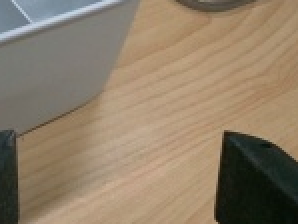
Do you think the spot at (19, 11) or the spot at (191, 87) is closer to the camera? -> The spot at (19, 11).
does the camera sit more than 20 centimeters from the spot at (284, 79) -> Yes.
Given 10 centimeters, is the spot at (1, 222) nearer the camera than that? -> Yes.
